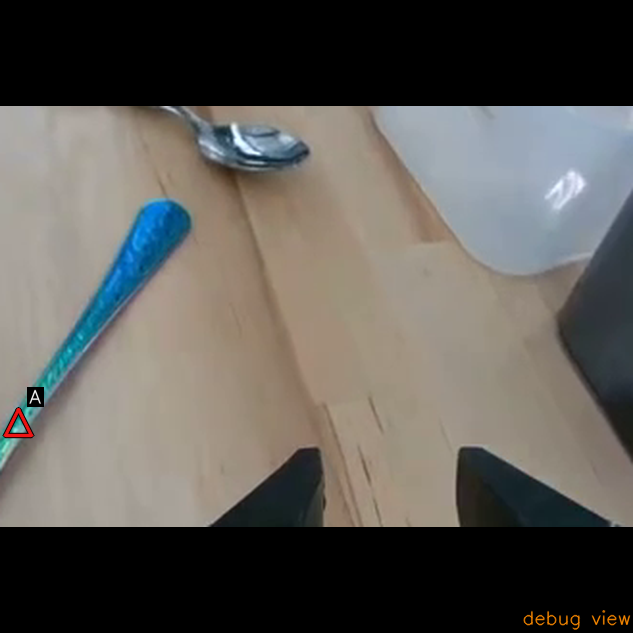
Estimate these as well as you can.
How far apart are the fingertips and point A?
13.7 centimeters.
